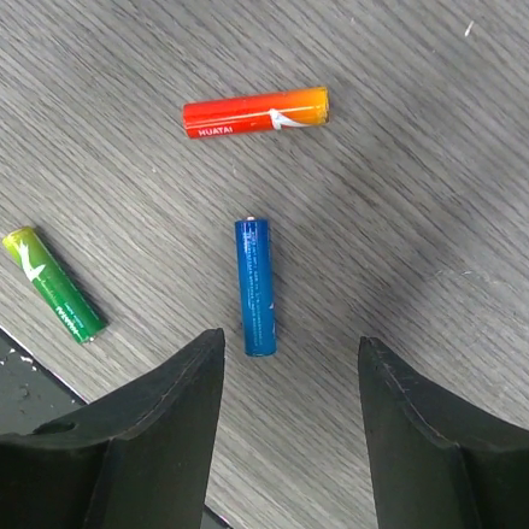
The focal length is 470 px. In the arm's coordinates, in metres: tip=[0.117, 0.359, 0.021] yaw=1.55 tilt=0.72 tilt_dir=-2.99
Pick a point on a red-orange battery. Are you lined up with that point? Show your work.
Red-orange battery: at (256, 113)
Going straight down, the gripper lands at: (292, 340)
Offset right in the picture ≈ -0.009 m
Offset up in the picture ≈ 0.069 m
Picture right, in the arm's axes = (cos(yaw), sin(yaw)) = (cos(1.55), sin(1.55)) = (0.021, 1.000)
Picture up, in the arm's axes = (-sin(yaw), cos(yaw)) = (-1.000, 0.021)
Move = offset right × picture right + offset up × picture up = -0.009 × (0.021, 1.000) + 0.069 × (-1.000, 0.021) = (-0.069, -0.008) m
Goal = tip + move = (0.117, 0.359) + (-0.069, -0.008) = (0.048, 0.351) m
Length of the move = √((-0.069)² + (-0.008)²) = 0.069 m
Lined up (within 0.02 m)? 0.069 ≥ 0.02, so no
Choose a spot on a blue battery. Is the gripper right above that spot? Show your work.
Blue battery: at (256, 287)
Going straight down, the gripper lands at: (292, 340)
Offset right in the picture ≈ -0.010 m
Offset up in the picture ≈ 0.019 m
Picture right, in the arm's axes = (cos(yaw), sin(yaw)) = (cos(1.55), sin(1.55)) = (0.021, 1.000)
Picture up, in the arm's axes = (-sin(yaw), cos(yaw)) = (-1.000, 0.021)
Move = offset right × picture right + offset up × picture up = -0.010 × (0.021, 1.000) + 0.019 × (-1.000, 0.021) = (-0.019, -0.010) m
Goal = tip + move = (0.117, 0.359) + (-0.019, -0.010) = (0.098, 0.349) m
Length of the move = √((-0.019)² + (-0.010)²) = 0.021 m
Lined up (within 0.02 m)? 0.021 ≥ 0.02, so no
